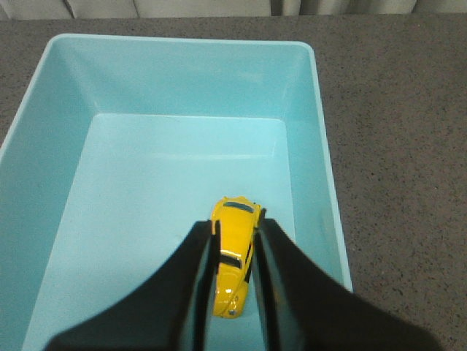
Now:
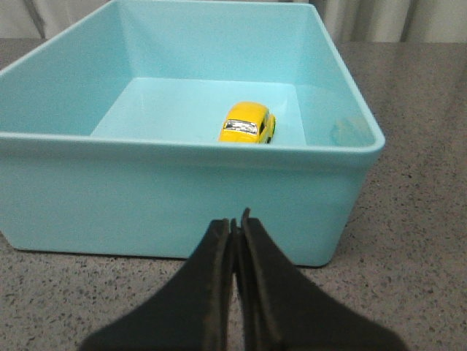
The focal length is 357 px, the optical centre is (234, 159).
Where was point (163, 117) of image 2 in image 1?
[135, 195]
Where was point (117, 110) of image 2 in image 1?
[80, 184]
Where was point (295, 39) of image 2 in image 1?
[288, 80]
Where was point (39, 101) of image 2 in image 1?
out of view
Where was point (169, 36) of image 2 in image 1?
[131, 75]
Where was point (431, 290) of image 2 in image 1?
out of view
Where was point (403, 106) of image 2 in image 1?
[404, 157]
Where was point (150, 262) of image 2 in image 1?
out of view
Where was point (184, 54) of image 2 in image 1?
[152, 92]
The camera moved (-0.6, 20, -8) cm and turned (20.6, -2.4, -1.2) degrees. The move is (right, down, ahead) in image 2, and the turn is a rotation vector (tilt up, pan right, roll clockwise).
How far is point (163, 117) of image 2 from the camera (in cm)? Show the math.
In image 1: (135, 195)
Lens distortion: small
With the camera's turn undone = (135, 195) rotated by (-20.6, 2.4, 1.2) degrees = (139, 332)
Shift in y = 332 - 117 = 215 px
Pixels from centre = 332 - 159 = 173 px
Depth = (focal length · move down - pixels from centre · move ahead) / shift = (357 · 20 - 173 · (-8)) / 215 = (7140 - (-1384)) / 215 = 8524 / 215 = 39.6 cm
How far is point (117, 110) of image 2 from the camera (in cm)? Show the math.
In image 1: (80, 184)
Lens distortion: small
With the camera's turn undone = (80, 184) rotated by (-20.6, 2.4, 1.2) degrees = (82, 317)
Shift in y = 317 - 110 = 207 px
Pixels from centre = 317 - 159 = 158 px
Depth = (focal length · move down - pixels from centre · move ahead) / shift = (357 · 20 - 158 · (-8)) / 207 = (7140 - (-1264)) / 207 = 8404 / 207 = 40.6 cm
